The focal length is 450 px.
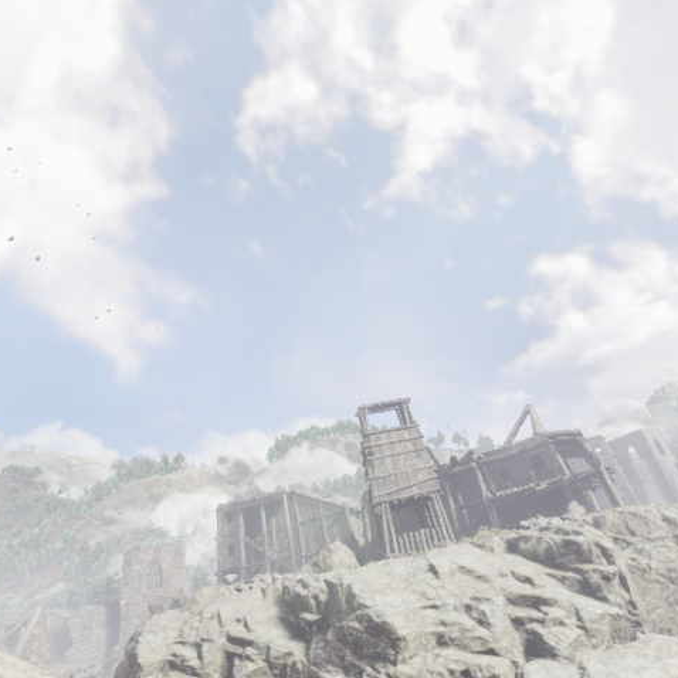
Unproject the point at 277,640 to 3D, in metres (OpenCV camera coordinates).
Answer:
(-1.93, 9.93, 15.18)

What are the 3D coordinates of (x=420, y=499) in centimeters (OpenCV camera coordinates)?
(480, 942, 2597)

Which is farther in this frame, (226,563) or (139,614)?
(139,614)

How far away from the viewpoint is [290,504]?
44.5 metres

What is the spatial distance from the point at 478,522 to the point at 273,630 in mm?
18597

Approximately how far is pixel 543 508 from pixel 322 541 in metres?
21.4

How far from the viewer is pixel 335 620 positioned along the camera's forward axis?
48.3 feet

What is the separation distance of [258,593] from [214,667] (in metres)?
2.87

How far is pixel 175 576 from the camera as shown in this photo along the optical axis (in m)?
50.5

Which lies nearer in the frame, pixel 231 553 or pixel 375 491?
pixel 375 491

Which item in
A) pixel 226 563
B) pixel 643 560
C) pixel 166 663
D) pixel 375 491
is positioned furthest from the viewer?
pixel 226 563

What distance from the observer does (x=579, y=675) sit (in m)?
12.9

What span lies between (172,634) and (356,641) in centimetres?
704

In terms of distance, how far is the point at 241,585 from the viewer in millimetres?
18102

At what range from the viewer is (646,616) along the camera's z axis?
16.3m

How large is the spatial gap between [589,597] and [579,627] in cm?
179

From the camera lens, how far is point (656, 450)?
6748 cm

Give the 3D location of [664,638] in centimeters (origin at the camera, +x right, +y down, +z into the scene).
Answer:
(1149, 1066, 1543)

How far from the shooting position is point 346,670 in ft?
44.1

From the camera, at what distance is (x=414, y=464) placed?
2509cm

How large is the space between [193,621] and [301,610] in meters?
4.03

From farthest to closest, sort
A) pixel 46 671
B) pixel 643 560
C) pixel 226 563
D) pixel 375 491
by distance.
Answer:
pixel 226 563 → pixel 375 491 → pixel 643 560 → pixel 46 671

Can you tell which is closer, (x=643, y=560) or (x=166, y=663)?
(x=166, y=663)
